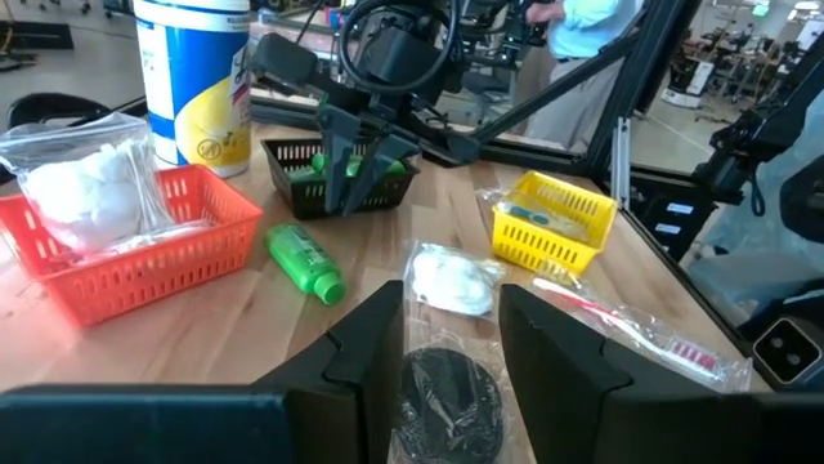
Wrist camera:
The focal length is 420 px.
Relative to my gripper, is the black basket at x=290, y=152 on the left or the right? Left
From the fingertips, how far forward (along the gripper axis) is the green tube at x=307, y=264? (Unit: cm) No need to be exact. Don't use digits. Twenty-two centimetres
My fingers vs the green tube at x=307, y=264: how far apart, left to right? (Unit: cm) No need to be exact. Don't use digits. Left ten centimetres
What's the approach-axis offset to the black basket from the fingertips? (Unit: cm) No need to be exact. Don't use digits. Forty centimetres
